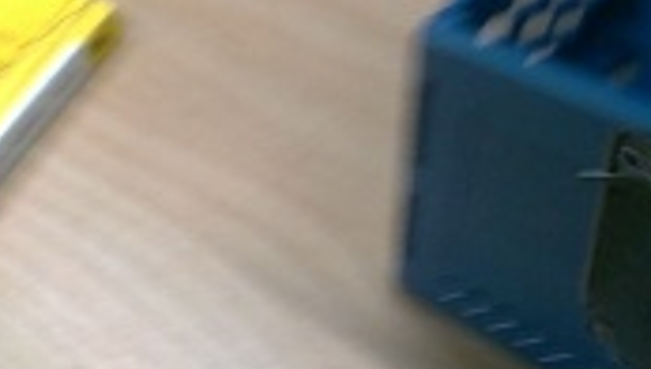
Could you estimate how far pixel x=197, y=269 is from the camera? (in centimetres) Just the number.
22.0
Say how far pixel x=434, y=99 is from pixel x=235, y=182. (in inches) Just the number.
3.8
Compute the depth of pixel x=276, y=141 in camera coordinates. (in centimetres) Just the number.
24.6
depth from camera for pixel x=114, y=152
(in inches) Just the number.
9.6
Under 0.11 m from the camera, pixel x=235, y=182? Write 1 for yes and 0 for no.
0
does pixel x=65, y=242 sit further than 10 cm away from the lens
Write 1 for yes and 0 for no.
1
